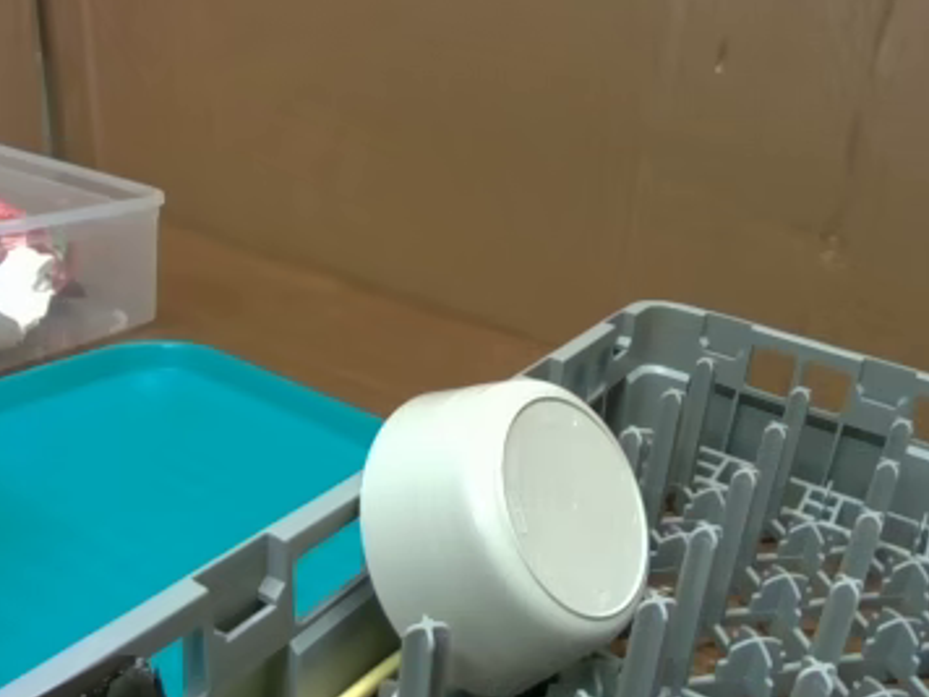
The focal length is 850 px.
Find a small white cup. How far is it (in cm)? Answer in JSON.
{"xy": [502, 510], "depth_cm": 26.9}
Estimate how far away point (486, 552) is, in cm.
26.5
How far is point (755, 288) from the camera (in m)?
0.618
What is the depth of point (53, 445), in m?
0.467
